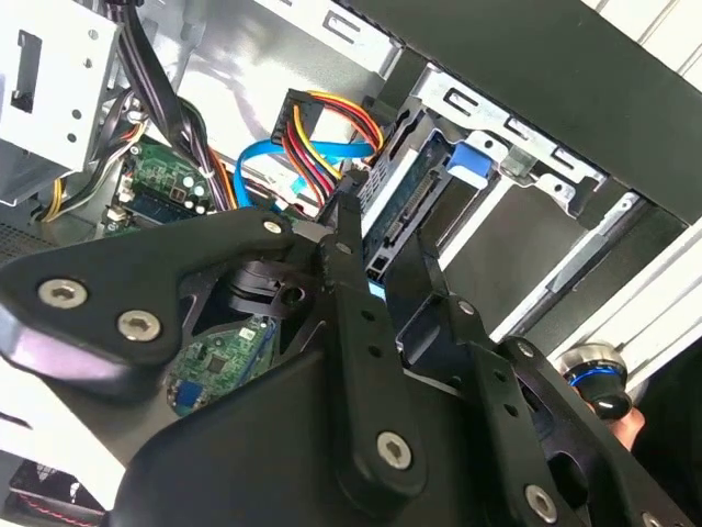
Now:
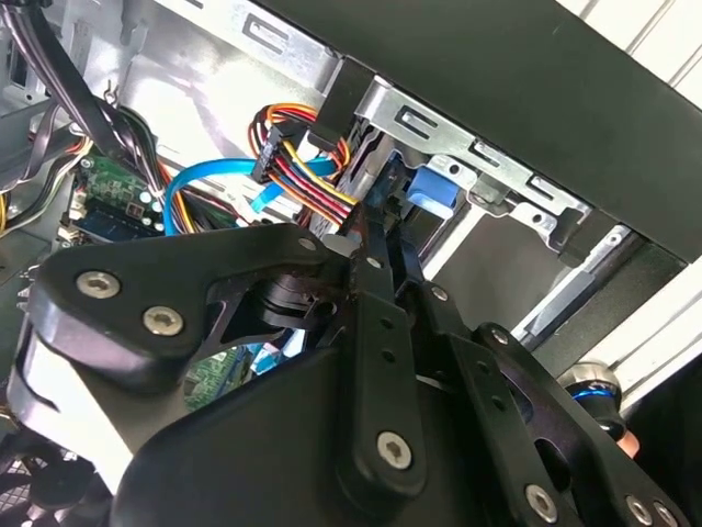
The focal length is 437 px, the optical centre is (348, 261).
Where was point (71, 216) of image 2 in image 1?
[121, 199]
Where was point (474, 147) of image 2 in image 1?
[508, 123]
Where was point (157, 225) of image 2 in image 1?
[198, 208]
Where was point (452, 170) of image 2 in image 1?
[487, 145]
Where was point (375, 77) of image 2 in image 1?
[428, 63]
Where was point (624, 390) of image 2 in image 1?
[630, 371]
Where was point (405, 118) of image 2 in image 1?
[451, 98]
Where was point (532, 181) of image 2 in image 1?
[556, 153]
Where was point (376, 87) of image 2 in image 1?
[429, 72]
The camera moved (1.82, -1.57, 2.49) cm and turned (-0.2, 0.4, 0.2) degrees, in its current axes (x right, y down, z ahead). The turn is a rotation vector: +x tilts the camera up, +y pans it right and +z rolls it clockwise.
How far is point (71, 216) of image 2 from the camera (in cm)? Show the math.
Same point in image 1: (121, 199)
Lens distortion: small
Corrected for the turn = (121, 199) rotated by (0.2, -0.4, -0.2) degrees = (117, 198)
Disparity in x = 117 − 71 = 46 px
Pixels from centre = 117 − 348 = -231 px
Depth = (focal length × move right − pixels from centre × move ahead) ÷ disparity = (437 × 1.82 − (-231) × 2.49) ÷ 46 = (795.34 − (-575.19)) ÷ 46 = 1370.53 ÷ 46 = 29.8 cm
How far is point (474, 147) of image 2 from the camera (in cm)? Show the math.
Same point in image 1: (508, 123)
Lens distortion: small
Corrected for the turn = (508, 123) rotated by (0.2, -0.4, -0.2) degrees = (504, 121)
Disparity in x = 504 − 474 = 30 px
Pixels from centre = 504 − 348 = 156 px
Depth = (focal length × move right − pixels from centre × move ahead) ÷ disparity = (437 × 1.82 − 156 × 2.49) ÷ 30 = (795.34 − 388.44) ÷ 30 = 406.9 ÷ 30 = 13.6 cm
